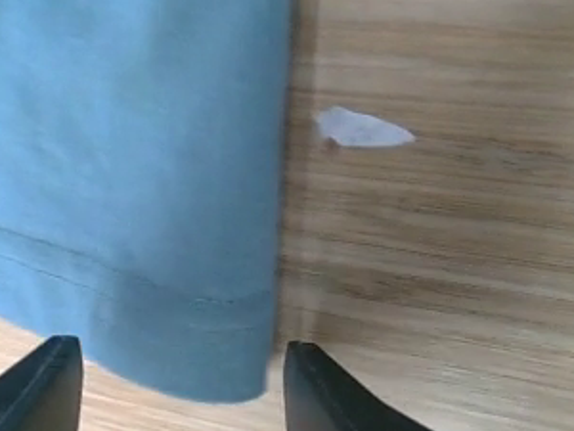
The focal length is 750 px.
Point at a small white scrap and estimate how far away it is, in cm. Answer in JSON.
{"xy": [362, 129], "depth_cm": 12.8}
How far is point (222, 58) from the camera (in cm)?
12.6
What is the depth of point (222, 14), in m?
0.12
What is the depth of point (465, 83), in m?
0.12
